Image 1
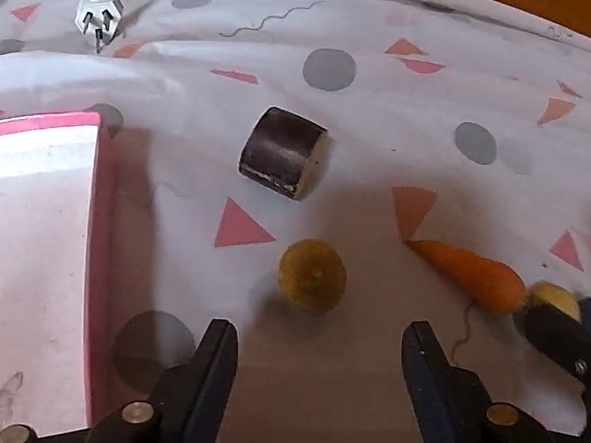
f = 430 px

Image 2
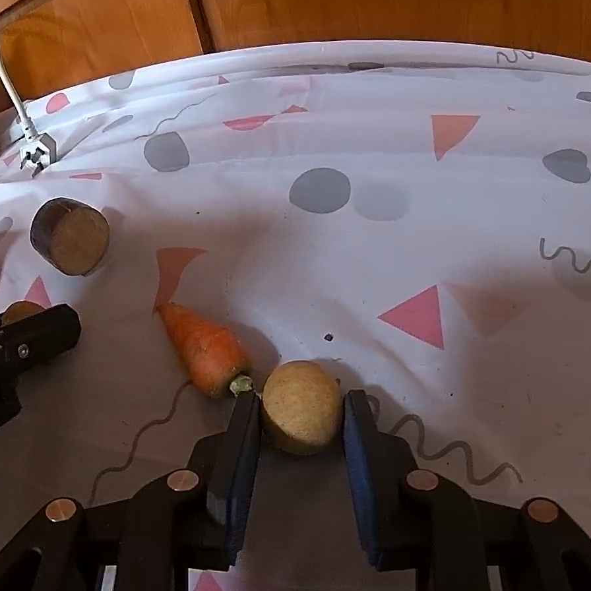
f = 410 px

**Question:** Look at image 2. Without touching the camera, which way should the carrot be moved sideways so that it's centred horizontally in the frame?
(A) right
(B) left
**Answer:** A

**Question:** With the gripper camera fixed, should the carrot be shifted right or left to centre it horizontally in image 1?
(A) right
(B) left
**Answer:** B

